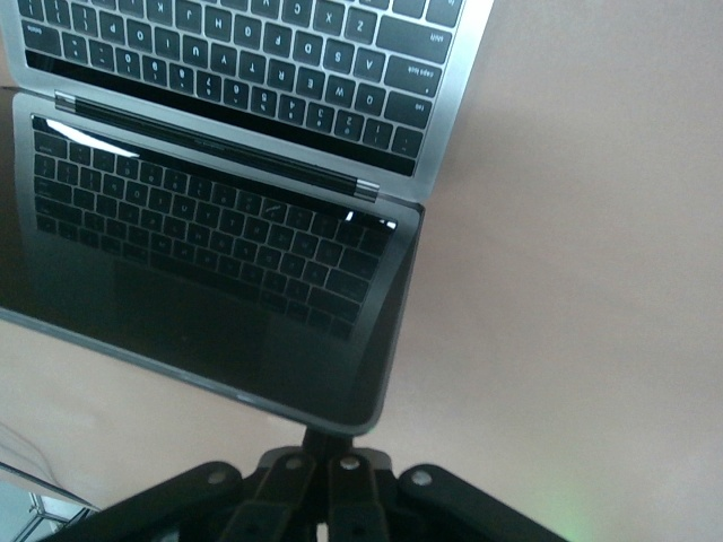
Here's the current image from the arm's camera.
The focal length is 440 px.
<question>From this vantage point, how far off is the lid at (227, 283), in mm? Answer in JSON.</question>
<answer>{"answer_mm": 197}</answer>
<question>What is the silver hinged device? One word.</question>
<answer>Laptop</answer>
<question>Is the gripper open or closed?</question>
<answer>The gripper is closed.</answer>
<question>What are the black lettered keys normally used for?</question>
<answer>They are used for typing.</answer>
